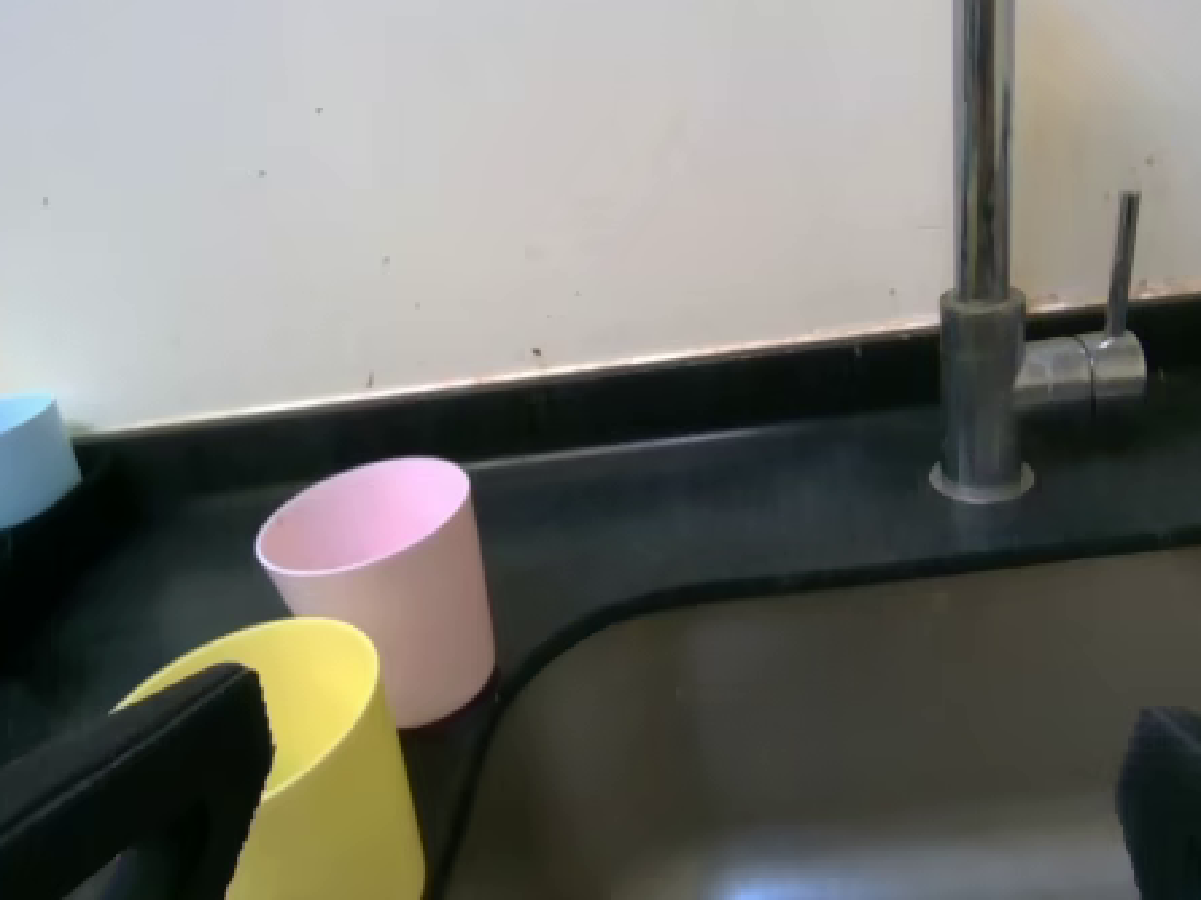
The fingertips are 17 cm off the counter.
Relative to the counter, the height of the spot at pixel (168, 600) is 0 cm.
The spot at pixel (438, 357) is 7 cm above the counter.
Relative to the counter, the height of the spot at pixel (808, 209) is 12 cm.
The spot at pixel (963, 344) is 8 cm above the counter.
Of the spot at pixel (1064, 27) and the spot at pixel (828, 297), the spot at pixel (1064, 27) is higher.
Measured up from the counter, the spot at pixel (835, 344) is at 5 cm.
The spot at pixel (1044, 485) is 0 cm above the counter.
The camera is 24 cm above the counter.
